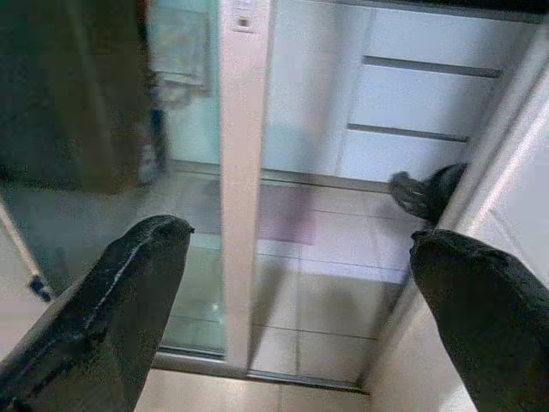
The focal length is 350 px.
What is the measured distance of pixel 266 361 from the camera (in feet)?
2.634

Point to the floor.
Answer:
(343, 236)

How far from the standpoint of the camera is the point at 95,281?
0.067 metres

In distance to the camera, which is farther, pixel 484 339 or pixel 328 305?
pixel 328 305

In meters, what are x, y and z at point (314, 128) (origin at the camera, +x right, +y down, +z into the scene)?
(0.115, -0.210, 0.992)

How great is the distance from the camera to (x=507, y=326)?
0.068m

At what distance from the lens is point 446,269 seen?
87 millimetres

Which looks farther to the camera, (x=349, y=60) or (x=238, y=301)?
(x=349, y=60)

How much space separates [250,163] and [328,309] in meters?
0.591

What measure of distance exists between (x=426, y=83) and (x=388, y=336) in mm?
612

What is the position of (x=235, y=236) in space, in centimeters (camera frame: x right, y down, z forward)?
(-5.7, 5.1, 51.2)

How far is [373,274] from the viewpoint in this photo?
0.962 m

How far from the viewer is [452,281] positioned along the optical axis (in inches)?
3.33

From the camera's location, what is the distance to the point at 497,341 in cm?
7.0

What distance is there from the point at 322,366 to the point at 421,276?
797mm

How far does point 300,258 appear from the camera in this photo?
97.7 cm

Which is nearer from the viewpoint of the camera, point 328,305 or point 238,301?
point 238,301

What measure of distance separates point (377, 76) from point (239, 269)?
0.617 metres
